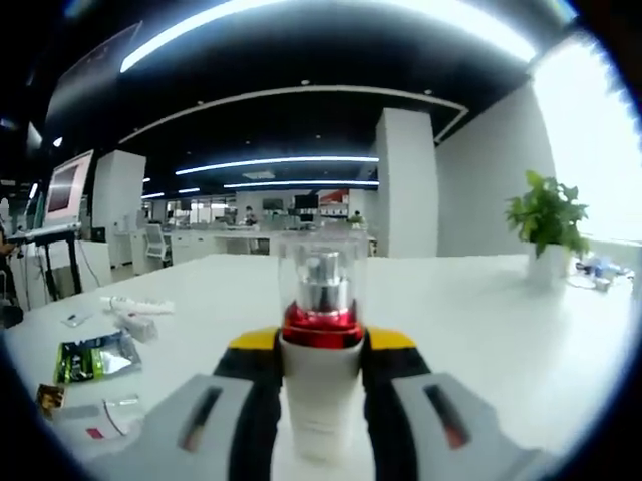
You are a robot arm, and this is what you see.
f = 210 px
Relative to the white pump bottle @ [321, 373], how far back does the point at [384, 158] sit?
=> Approx. 8 feet
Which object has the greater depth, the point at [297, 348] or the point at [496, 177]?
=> The point at [496, 177]
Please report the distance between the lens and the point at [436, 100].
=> Approx. 7 feet
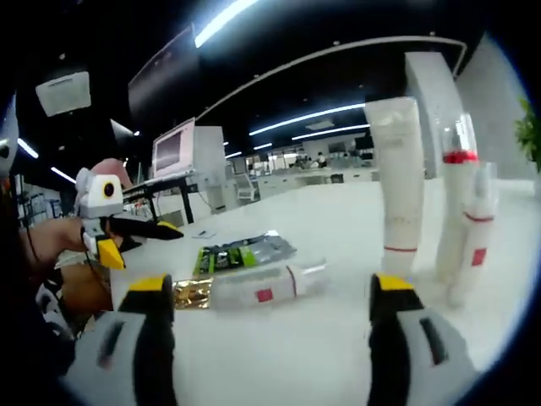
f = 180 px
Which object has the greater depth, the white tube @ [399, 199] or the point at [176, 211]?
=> The point at [176, 211]
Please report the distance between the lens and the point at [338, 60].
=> Approx. 7 feet
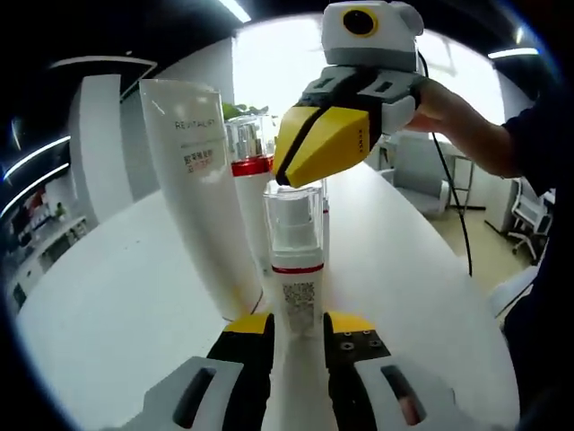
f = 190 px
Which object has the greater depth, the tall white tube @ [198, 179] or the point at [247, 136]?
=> The point at [247, 136]
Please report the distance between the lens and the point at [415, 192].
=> Approx. 5 feet
